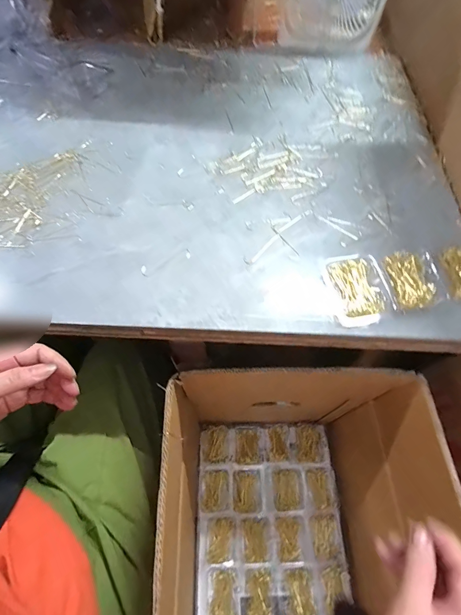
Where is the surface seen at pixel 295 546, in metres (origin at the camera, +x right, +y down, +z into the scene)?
(0.128, 0.471, 0.635)

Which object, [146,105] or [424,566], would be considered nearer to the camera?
[424,566]

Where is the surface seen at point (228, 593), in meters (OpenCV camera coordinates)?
(-0.003, 0.536, 0.601)

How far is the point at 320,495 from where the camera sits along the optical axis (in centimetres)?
66.7

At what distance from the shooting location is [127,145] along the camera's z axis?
1.645 feet

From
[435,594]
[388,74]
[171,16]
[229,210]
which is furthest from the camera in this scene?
[171,16]

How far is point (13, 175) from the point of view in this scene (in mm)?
462

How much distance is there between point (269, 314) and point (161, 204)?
0.719ft

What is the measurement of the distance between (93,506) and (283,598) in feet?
1.441

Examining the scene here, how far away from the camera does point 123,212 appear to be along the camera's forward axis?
0.433 meters

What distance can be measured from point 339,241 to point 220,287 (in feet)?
0.567

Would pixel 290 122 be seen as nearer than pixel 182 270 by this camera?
No

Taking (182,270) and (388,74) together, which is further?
(388,74)

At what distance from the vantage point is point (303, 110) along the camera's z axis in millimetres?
551

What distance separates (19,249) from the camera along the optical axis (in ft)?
1.320

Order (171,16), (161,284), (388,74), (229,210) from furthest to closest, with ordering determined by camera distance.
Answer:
(171,16), (388,74), (229,210), (161,284)

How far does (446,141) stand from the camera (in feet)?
1.640

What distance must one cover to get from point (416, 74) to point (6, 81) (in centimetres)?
72.4

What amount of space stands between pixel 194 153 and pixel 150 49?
325 millimetres

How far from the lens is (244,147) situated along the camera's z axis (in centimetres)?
50.1

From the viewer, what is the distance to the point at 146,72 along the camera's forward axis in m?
0.600

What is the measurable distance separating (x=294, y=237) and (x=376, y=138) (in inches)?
10.22

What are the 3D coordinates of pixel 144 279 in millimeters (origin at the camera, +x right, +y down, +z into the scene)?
(-103, -34, 387)
